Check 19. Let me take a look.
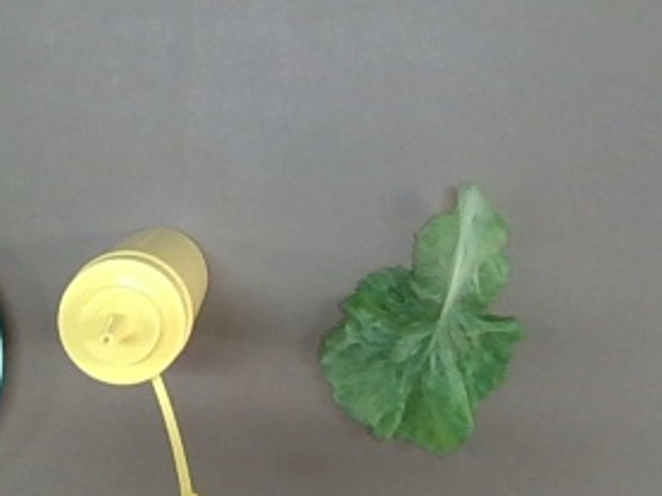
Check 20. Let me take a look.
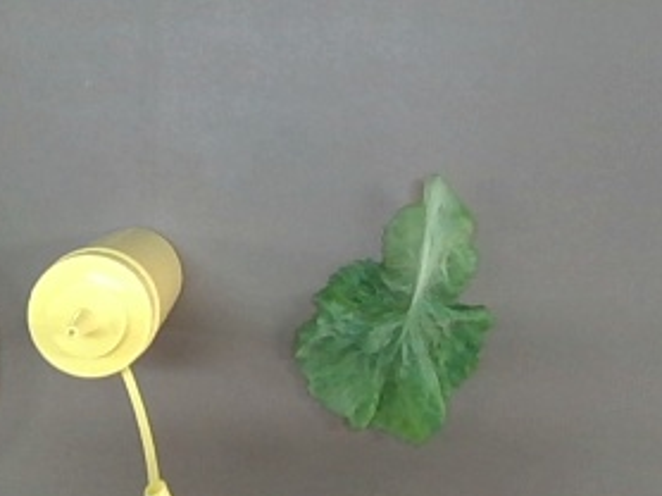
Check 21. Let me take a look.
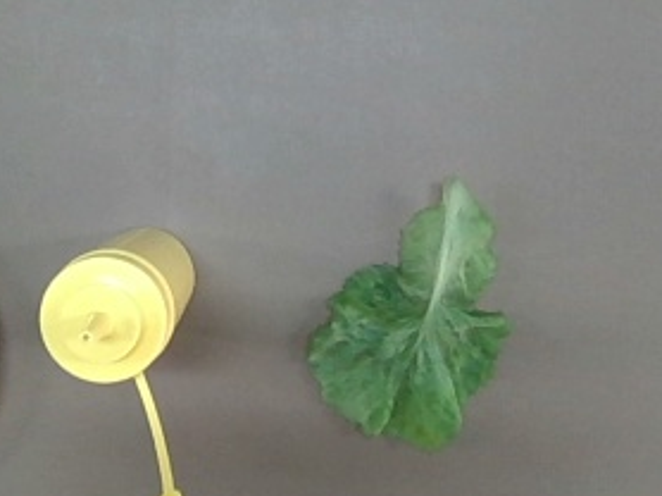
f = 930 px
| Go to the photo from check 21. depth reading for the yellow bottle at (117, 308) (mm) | 436 |
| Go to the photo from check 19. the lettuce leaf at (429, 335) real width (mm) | 140 |
